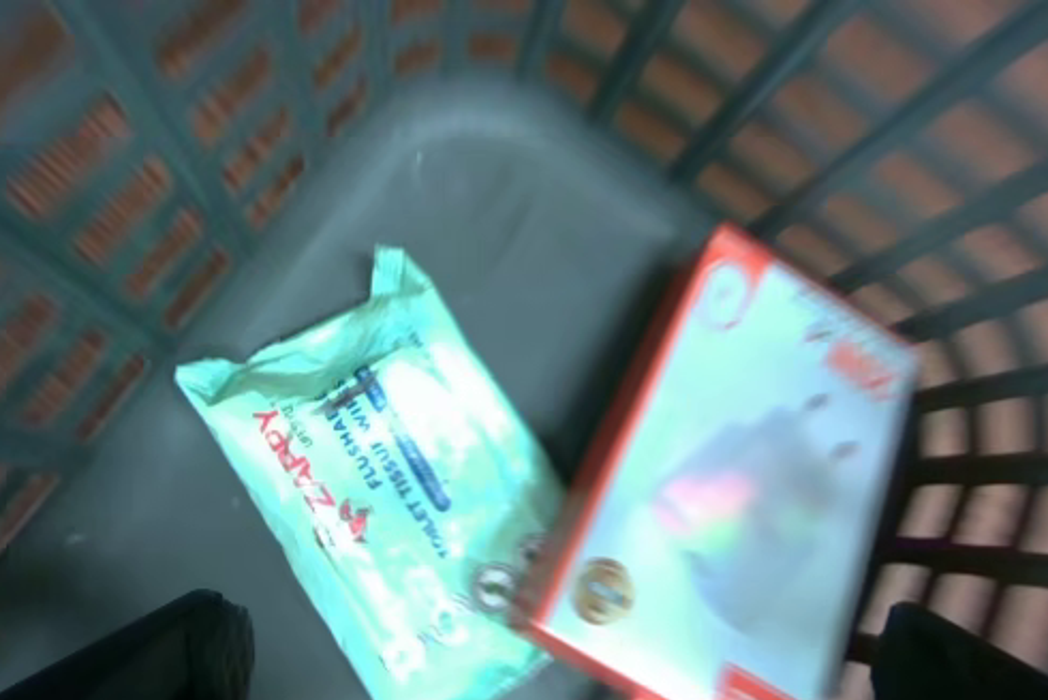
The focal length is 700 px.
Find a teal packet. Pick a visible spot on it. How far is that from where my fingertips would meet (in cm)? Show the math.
Where the fingertips would meet: at (550, 633), depth ~ 9.5 cm
Teal packet: at (375, 439), depth ~ 20.1 cm
Forward = object depth - fingertip depth = 20.1 - 9.5 = 10.6 cm
Right of the fingertips ~ -5.2 cm
Down from the fingertips ~ -1.9 cm
Total distance = sqrt(forward**2 + right**2 + down**2) = sqrt(10.6**2 + (-5.2)**2 + (-1.9)**2) = 12.0 cm
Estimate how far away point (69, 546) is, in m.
0.188
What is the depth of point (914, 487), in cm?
24.3
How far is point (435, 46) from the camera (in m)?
0.212
